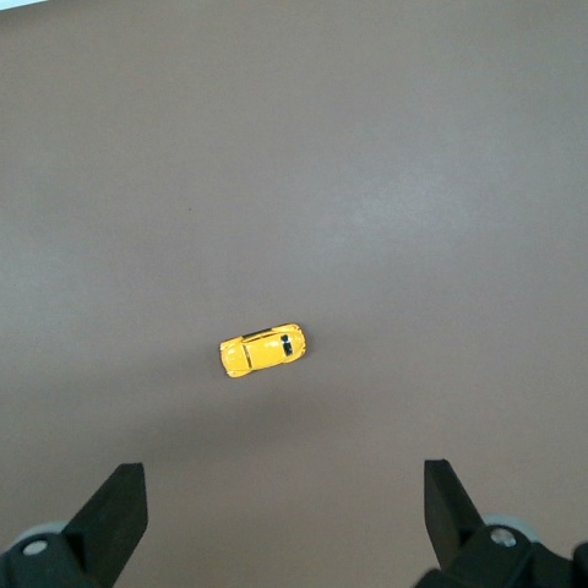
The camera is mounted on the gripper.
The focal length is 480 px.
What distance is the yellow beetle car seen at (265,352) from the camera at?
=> about 55.9 cm
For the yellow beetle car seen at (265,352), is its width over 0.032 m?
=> yes
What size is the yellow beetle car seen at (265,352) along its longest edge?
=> about 10.2 cm
